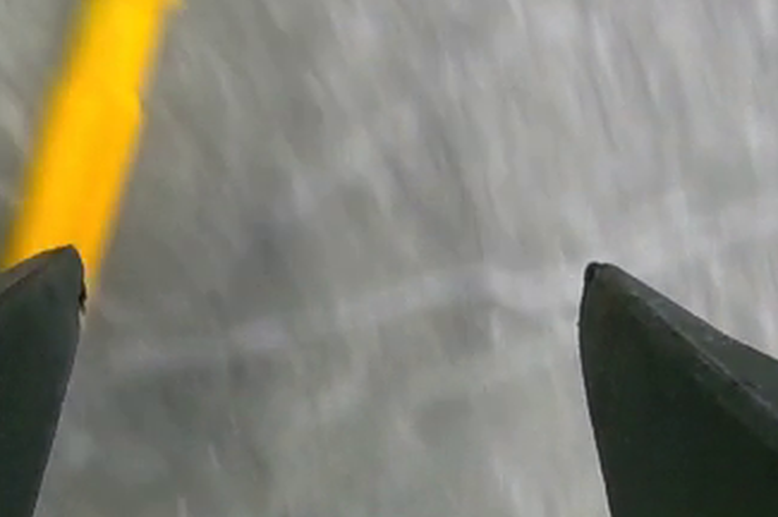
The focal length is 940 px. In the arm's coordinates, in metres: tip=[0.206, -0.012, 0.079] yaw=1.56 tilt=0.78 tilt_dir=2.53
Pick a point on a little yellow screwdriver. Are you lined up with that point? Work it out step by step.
Little yellow screwdriver: at (84, 156)
Where the gripper would land if it went straight down: (181, 172)
Offset right in the picture ≈ -0.024 m
Offset up in the picture ≈ 0.010 m
Picture right, in the arm's axes = (cos(yaw), sin(yaw)) = (cos(1.56), sin(1.56)) = (0.011, 1.000)
Picture up, in the arm's axes = (-sin(yaw), cos(yaw)) = (-1.000, 0.011)
Move = offset right × picture right + offset up × picture up = -0.024 × (0.011, 1.000) + 0.010 × (-1.000, 0.011) = (-0.010, -0.024) m
Goal = tip + move = (0.206, -0.012) + (-0.010, -0.024) = (0.196, -0.036) m
Distance to move = √((-0.010)² + (-0.024)²) = 0.026 m
Lined up (within 0.02 m)? 0.026 ≥ 0.02, so no
